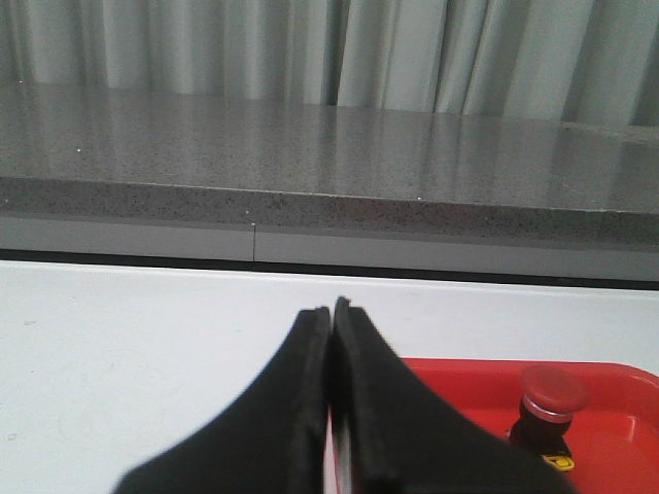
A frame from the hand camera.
At what distance from the camera does the spot at pixel (585, 434) appear? A rough figure will do. Tell me briefly. Answer: Maybe 38 centimetres.
Report the point-to-point distance between the spot at pixel (94, 185) and the spot at pixel (282, 63). A rough figure will do. Tell me briefly. Answer: About 67 centimetres, straight-line.
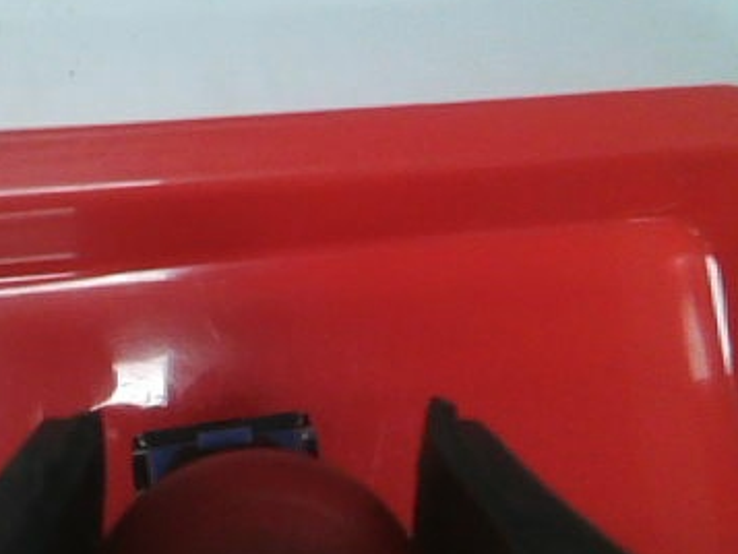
At what distance from the camera does the spot at pixel (116, 418) appear? A rough figure will do. Tell me briefly. Answer: Maybe 21 centimetres.
Report the point-to-point distance between the spot at pixel (135, 168) and the spot at pixel (116, 418). A rough figure will do. Tell me briefly. Answer: About 5 centimetres, straight-line.
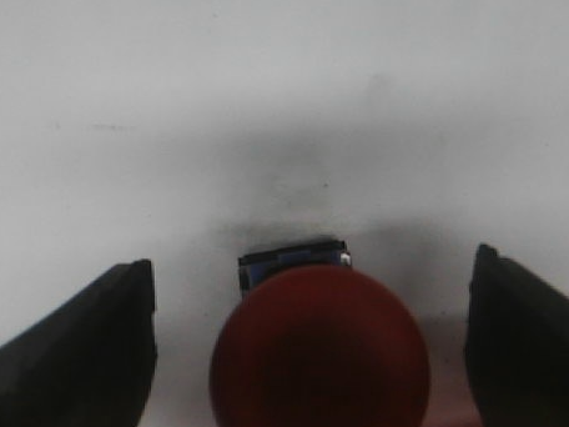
At what distance from the camera does the spot at pixel (64, 317) appear? A rough figure will do. Tell me briefly. Answer: Maybe 9 centimetres.
Report the point-to-point distance between the spot at pixel (64, 317) and the spot at pixel (110, 159). A rough figure will do. Tell me briefly. Answer: About 10 centimetres, straight-line.
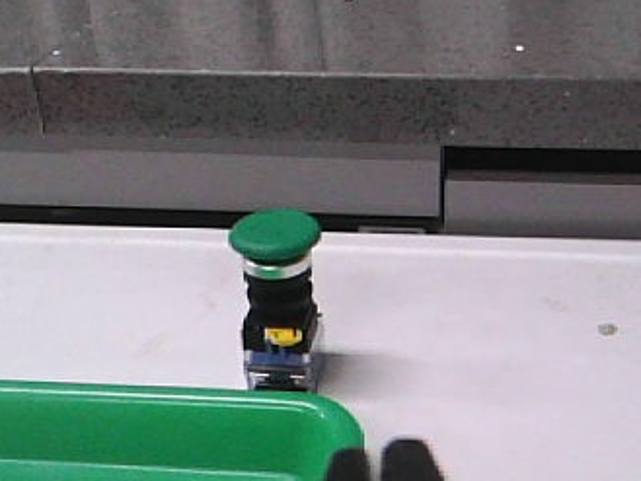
At what distance from the camera does the spot at pixel (425, 411) appear? A rough figure will do. Tell me briefly. Answer: Maybe 41 centimetres.
Report the point-to-point distance between the spot at pixel (402, 224) and the spot at pixel (322, 433). A rough figure will do. Tell me briefly. Answer: About 22 centimetres, straight-line.
